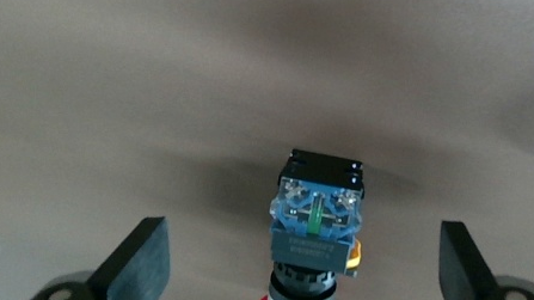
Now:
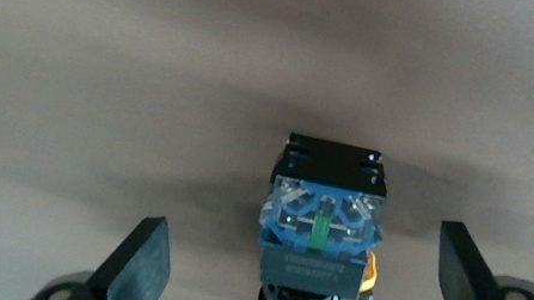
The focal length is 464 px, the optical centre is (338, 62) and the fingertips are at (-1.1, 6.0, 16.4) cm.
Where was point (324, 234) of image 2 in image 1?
[318, 221]
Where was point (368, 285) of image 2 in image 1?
[354, 263]
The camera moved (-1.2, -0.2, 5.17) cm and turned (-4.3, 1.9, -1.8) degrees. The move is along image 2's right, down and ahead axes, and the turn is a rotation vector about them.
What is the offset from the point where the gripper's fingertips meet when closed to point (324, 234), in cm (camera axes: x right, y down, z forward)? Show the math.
Match in image 1: (318, 221)
Lens distortion: small
With the camera's turn undone = (318, 221) rotated by (4.3, -1.9, 1.8) degrees = (299, 182)
Shift in y = 182 - 234 = -52 px
Pixels from centre = 182 - 62 = 120 px
Depth = (focal length · move down - pixels from centre · move ahead) / shift = (464 · (-0.2) - 120 · 5.17) / (-52) = (-92.8 - 620.4) / (-52) = -713.2 / (-52) = 13.7 cm
Right of the camera = (x - centre x) · depth / focal length = (324 - 338) · 13.7 / 464 = -0.4 cm
Down from the camera = (y - centre y) · depth / focal length = (234 - 62) · 13.7 / 464 = 5.1 cm
From the fingertips = (right, down, depth) - fingertips = (-0.4, 5.1, 13.7) - (-1.1, 6.0, 16.4) = (0.7, -0.9, -2.7) cm
Would the fingertips close on that exact spot? maybe
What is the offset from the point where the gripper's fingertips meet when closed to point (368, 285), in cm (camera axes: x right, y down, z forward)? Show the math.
Match in image 1: (354, 263)
Lens distortion: small
With the camera's turn undone = (354, 263) rotated by (4.3, -1.9, 1.8) degrees = (333, 223)
Shift in y = 223 - 285 = -62 px
Pixels from centre = 223 - 62 = 161 px
Depth = (focal length · move down - pixels from centre · move ahead) / shift = (464 · (-0.2) - 161 · 5.17) / (-62) = (-92.8 - 832.37) / (-62) = -925.17 / (-62) = 14.9 cm
Right of the camera = (x - centre x) · depth / focal length = (368 - 338) · 14.9 / 464 = 1.0 cm
Down from the camera = (y - centre y) · depth / focal length = (285 - 62) · 14.9 / 464 = 7.2 cm
From the fingertips = (right, down, depth) - fingertips = (1.0, 7.2, 14.9) - (-1.1, 6.0, 16.4) = (2.1, 1.2, -1.5) cm
Would the fingertips close on that exact spot? maybe
